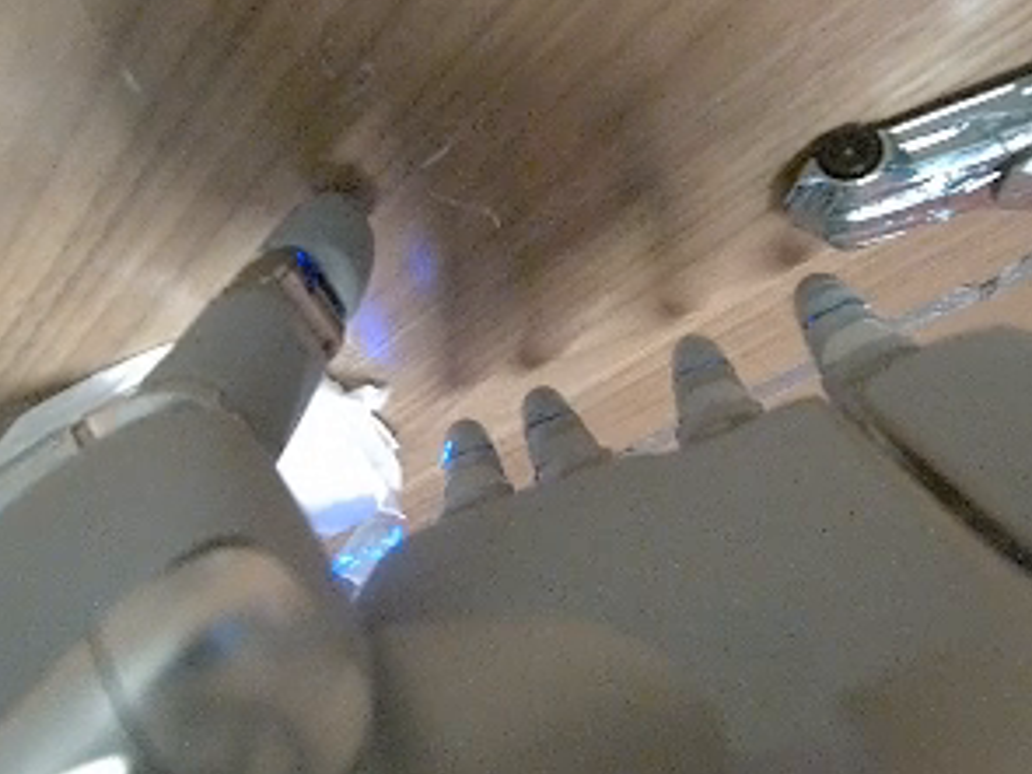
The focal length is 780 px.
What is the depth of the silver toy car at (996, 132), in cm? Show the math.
Real size ≈ 2.6 cm
Opposite edges: (979, 87), (1025, 204)
Size in pixels = √((1025 - 979)² + (204 - 87)²) = 126 px
Depth = focal length × real size / size in pixels = 780 × 2.6 / 126 = 16.1 cm
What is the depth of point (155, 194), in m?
0.14
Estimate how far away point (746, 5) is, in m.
0.13
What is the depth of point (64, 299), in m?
0.16
